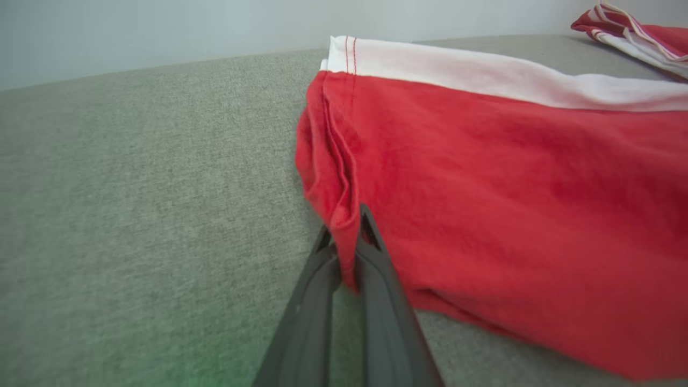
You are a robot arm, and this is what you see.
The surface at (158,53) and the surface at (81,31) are 7 cm apart.
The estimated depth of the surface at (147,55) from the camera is 29 cm.
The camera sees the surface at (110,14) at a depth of 25 cm.
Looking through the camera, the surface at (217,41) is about 30 cm away.
